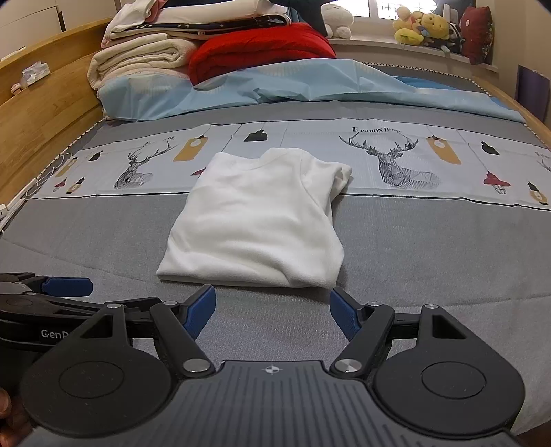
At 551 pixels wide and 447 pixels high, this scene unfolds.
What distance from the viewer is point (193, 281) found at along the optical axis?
323mm

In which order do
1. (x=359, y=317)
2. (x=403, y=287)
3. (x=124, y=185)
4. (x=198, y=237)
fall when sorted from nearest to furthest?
(x=359, y=317) → (x=403, y=287) → (x=198, y=237) → (x=124, y=185)

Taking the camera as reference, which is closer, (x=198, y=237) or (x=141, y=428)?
(x=141, y=428)

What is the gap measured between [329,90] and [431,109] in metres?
0.341

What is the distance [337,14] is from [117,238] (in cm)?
145.1

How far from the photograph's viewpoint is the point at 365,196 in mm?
400

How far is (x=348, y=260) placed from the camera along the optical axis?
31.8 centimetres

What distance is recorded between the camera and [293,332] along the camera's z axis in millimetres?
263

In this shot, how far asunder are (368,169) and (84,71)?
142.0 centimetres

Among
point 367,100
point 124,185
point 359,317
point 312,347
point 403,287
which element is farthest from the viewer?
point 367,100

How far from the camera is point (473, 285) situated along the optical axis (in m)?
0.254

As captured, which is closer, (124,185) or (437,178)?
(437,178)

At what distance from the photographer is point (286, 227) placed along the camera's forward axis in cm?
31.8

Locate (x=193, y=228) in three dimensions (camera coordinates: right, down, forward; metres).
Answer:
(-0.111, -0.005, 0.351)

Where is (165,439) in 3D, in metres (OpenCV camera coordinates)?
(-0.020, 0.038, 0.033)

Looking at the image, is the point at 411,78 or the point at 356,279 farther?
the point at 411,78

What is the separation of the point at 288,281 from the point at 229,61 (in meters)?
0.860

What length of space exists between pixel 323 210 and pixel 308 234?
4.5 cm

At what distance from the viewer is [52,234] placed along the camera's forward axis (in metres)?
0.473

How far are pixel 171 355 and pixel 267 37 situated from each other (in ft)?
3.152

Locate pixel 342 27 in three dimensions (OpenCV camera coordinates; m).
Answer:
(0.378, -1.106, 1.030)

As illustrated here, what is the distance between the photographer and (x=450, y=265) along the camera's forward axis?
0.282 m

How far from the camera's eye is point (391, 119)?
59.8cm
